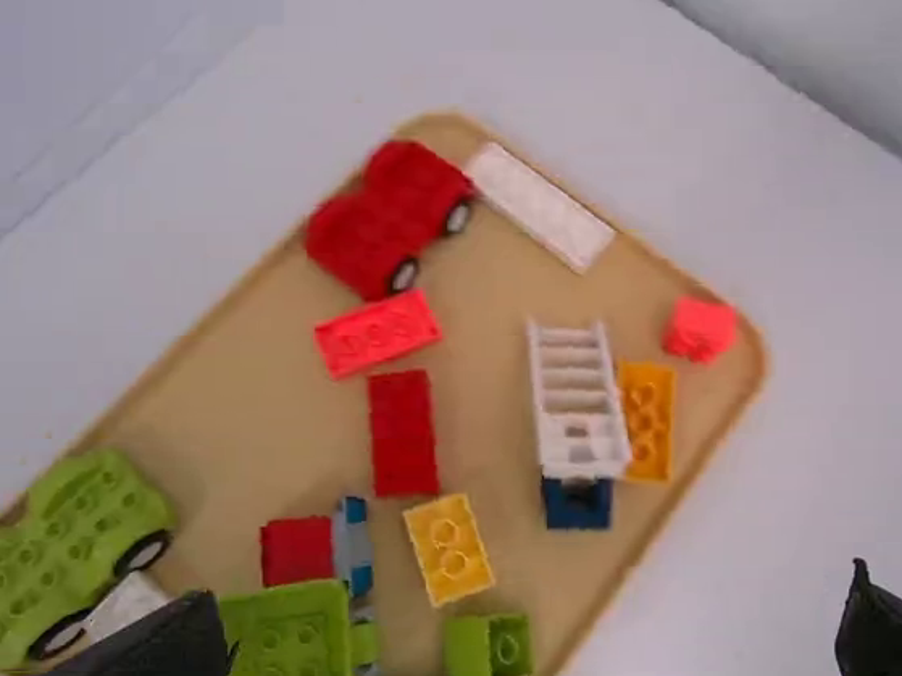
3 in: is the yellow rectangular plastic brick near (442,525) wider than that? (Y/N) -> N
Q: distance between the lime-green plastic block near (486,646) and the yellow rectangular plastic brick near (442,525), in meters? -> Approximately 0.061 m
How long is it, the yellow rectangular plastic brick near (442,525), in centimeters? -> Approximately 4.7 cm
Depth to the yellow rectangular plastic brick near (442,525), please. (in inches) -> Approximately 12.3 in
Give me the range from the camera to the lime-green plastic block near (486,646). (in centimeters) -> Approximately 28.7 cm
